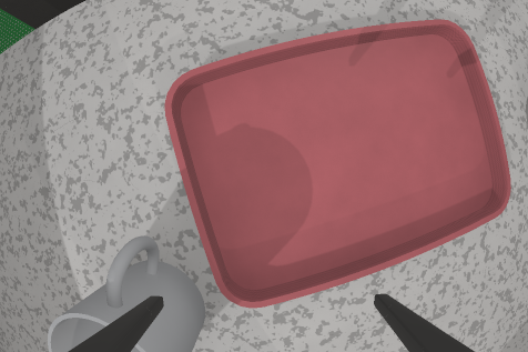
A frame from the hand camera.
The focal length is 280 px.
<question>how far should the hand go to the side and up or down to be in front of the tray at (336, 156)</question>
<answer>right by 0.056 m; up by 0.064 m</answer>
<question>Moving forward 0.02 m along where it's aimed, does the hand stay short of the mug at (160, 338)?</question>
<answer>yes</answer>
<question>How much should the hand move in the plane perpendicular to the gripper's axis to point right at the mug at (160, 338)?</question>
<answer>left by 0.065 m; down by 0.048 m</answer>
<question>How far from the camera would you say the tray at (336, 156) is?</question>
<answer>around 0.224 m</answer>
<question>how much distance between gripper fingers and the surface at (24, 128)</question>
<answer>around 0.318 m</answer>
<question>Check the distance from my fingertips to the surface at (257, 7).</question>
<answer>around 0.242 m</answer>
